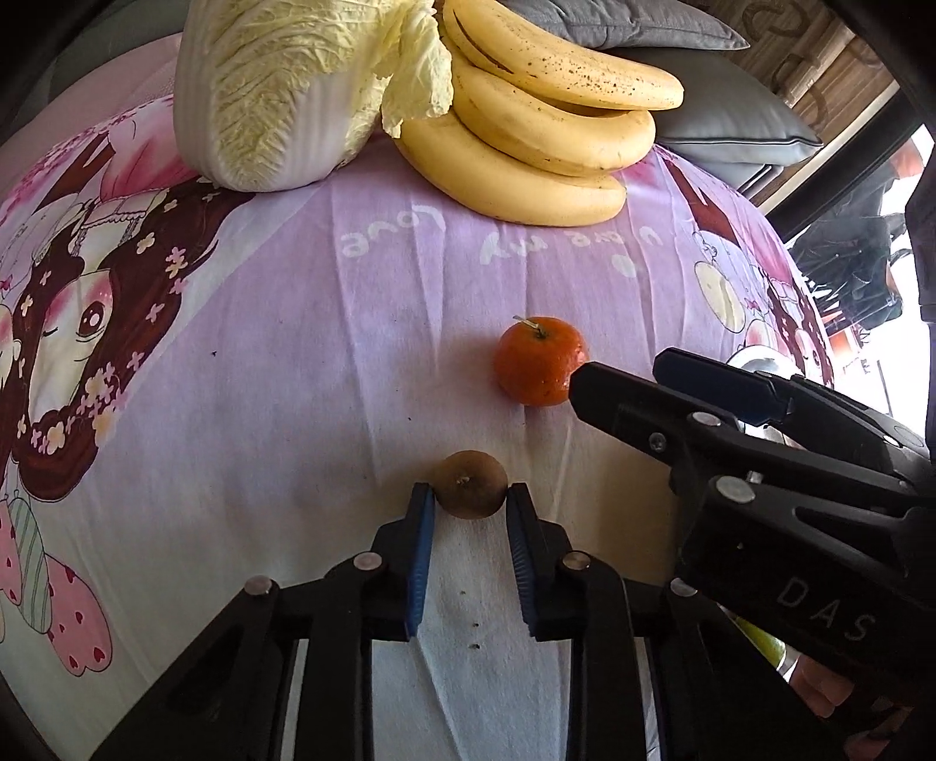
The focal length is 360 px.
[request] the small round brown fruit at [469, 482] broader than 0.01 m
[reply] Yes
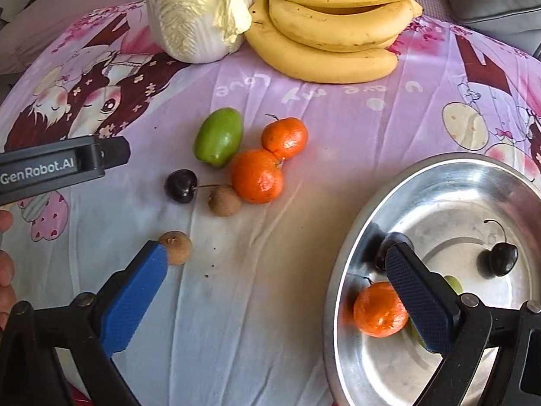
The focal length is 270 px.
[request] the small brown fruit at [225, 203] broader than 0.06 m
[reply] No
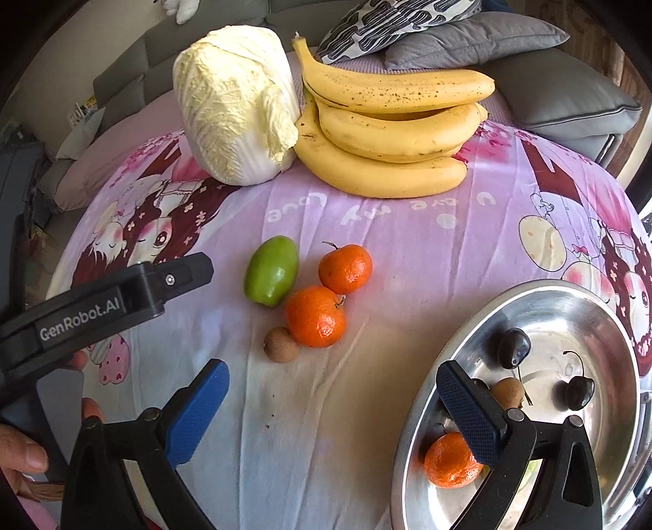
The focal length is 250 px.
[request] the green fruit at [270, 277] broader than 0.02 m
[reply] Yes
